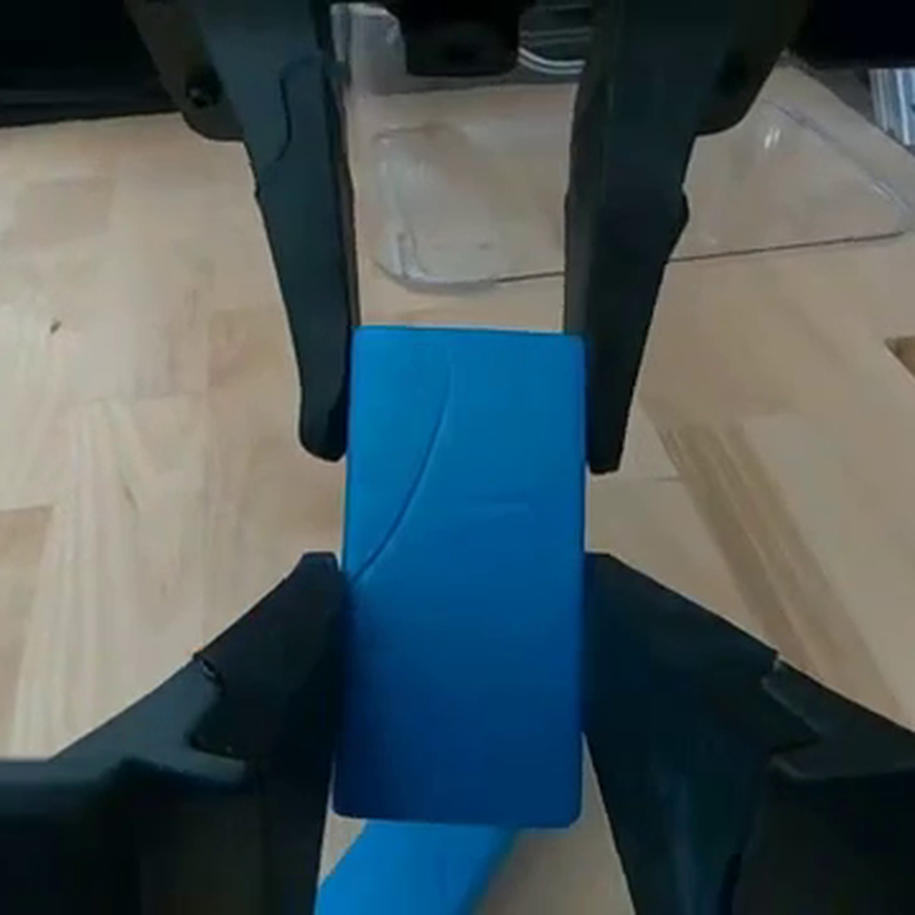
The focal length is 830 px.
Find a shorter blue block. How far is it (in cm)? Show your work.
Pixel: (463, 499)
Edges: (456, 822), (475, 332)
Apparent size = sqrt((475 - 456)^2 + (822 - 332)^2) = 490 px
Actual size: about 5.8 cm
Depth = focal length * actual size / apparent size = 830 * 5.8 / 490 = 9.8 cm
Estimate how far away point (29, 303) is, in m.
0.325
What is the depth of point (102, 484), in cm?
25.4
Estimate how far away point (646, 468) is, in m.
0.249
